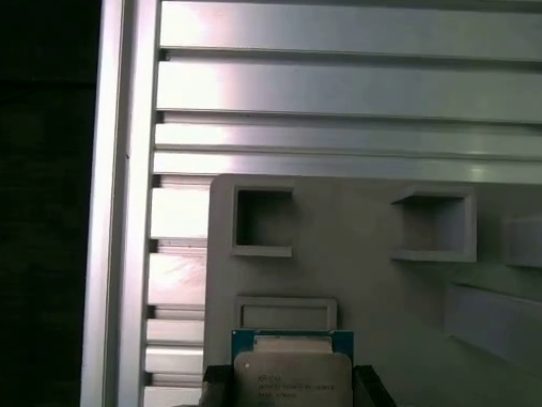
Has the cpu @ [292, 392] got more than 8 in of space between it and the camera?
nope
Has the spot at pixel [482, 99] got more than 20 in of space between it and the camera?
nope
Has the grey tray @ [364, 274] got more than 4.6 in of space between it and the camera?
yep
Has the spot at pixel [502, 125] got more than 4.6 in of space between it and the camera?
yep
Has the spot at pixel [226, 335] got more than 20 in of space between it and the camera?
nope
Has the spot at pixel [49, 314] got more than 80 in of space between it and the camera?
nope
